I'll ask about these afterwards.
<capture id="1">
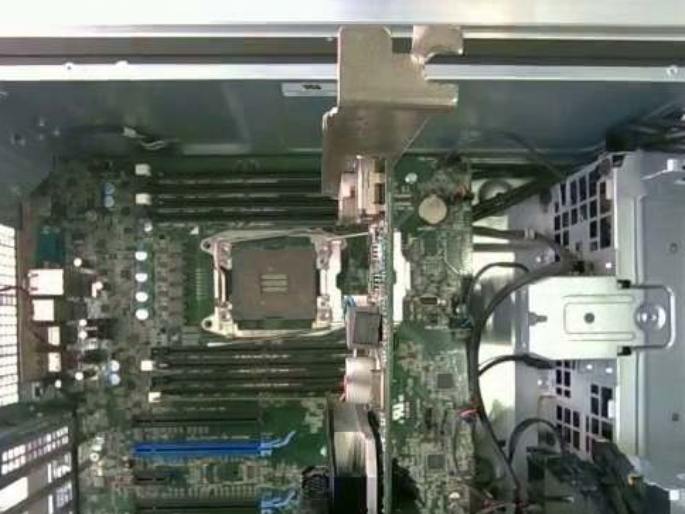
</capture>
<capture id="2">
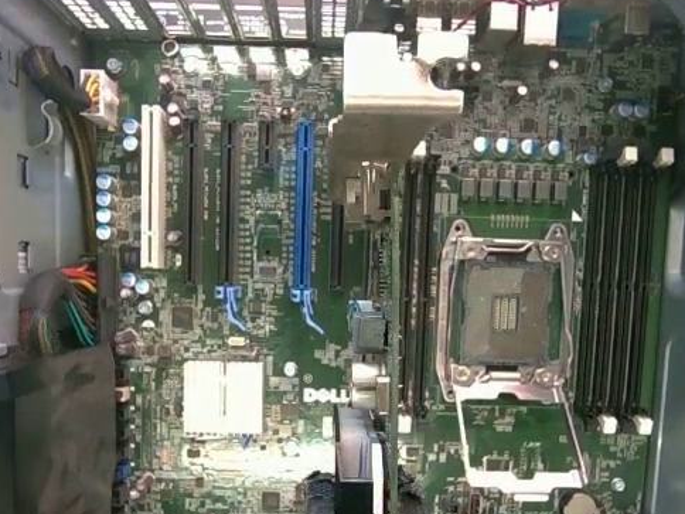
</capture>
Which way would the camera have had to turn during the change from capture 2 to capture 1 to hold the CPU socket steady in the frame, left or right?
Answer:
Left
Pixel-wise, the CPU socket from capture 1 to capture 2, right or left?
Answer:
Right
